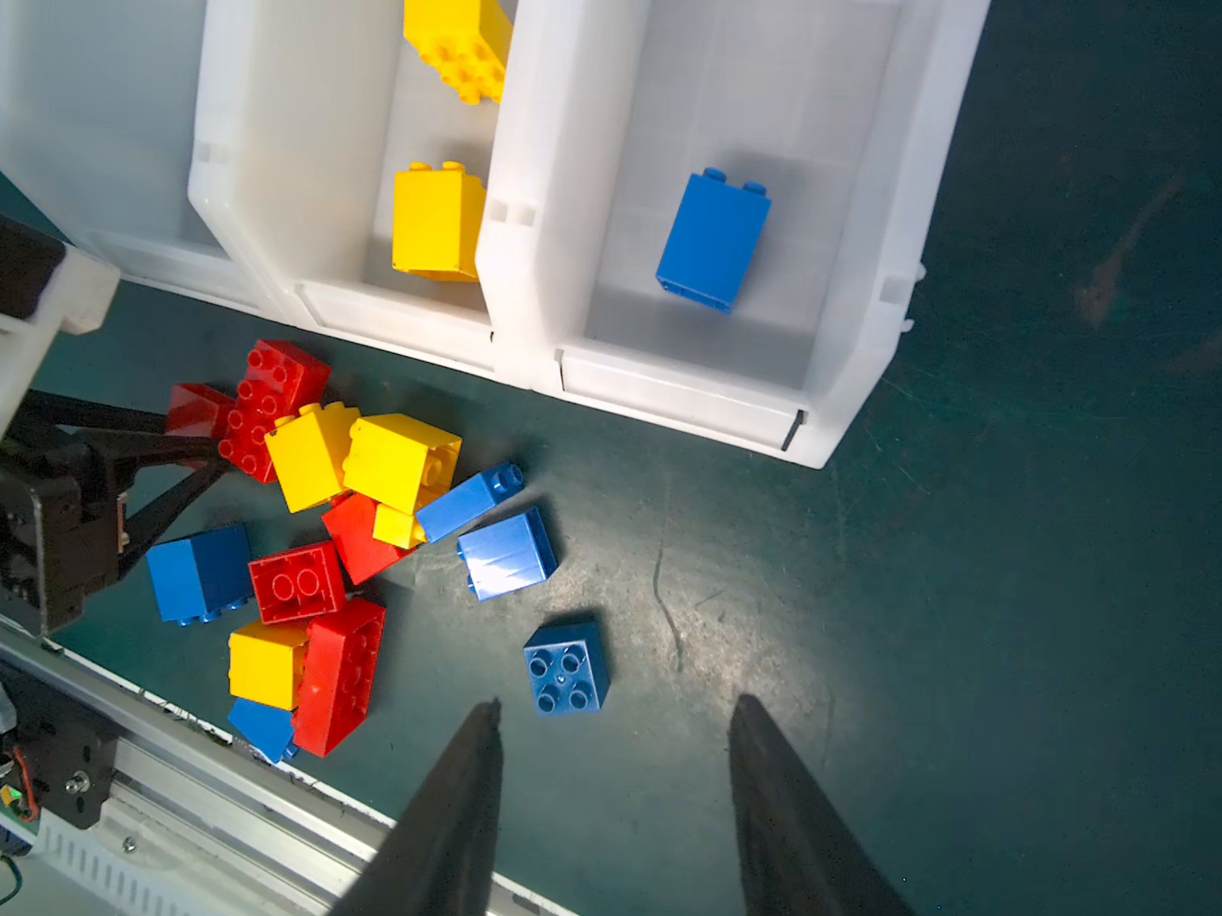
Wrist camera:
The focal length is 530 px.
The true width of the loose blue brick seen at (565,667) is 3.6 centimetres.
